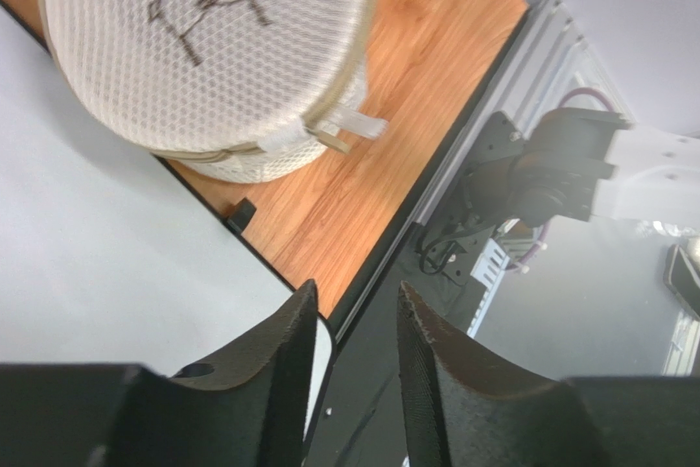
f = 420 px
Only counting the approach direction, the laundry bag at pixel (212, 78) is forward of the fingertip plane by 131 mm.
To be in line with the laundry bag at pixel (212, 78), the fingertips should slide 80 mm left.
